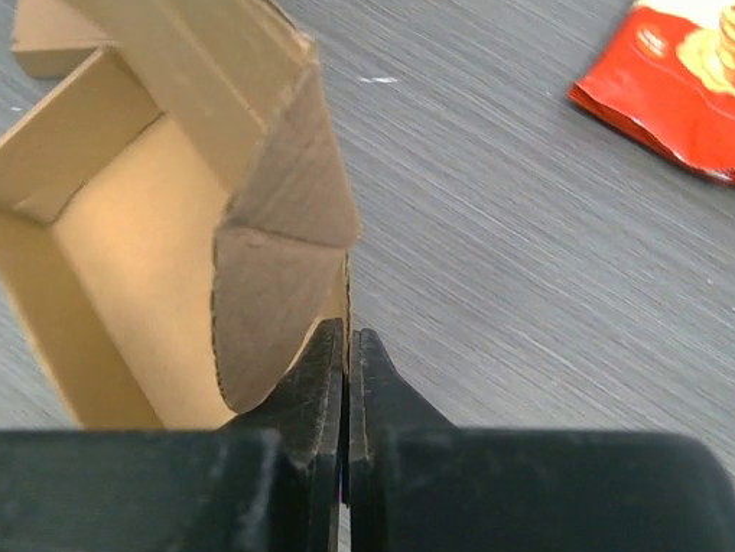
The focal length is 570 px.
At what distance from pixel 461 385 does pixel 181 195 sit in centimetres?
17.5

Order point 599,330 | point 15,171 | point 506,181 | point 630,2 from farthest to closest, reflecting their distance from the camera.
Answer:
1. point 630,2
2. point 506,181
3. point 599,330
4. point 15,171

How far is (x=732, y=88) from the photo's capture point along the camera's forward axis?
1.205 ft

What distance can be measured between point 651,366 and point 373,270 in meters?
0.161

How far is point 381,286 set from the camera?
1.020 ft

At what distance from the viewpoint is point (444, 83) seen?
1.198 feet

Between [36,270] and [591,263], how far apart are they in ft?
0.963

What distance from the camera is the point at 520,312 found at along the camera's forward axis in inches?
12.35

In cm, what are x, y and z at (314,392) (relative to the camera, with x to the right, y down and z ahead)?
(-0.9, 2.0, 9.7)

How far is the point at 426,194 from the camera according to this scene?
0.334m

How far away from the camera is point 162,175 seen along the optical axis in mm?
292

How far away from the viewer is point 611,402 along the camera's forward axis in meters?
0.301

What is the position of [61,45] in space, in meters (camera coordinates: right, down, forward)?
(-0.175, -0.131, 0.315)

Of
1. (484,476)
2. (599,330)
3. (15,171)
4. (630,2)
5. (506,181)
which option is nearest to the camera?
(484,476)

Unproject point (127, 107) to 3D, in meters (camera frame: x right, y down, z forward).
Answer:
(-0.121, -0.085, 0.280)

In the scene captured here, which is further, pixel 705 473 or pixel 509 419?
pixel 509 419

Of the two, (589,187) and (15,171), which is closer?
(15,171)

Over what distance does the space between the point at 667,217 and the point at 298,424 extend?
1.085ft

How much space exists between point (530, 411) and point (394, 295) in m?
0.093

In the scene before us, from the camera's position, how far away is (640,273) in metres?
0.330

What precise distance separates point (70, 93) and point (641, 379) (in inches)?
12.66

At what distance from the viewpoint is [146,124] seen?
0.972 ft

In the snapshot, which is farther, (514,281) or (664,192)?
(664,192)
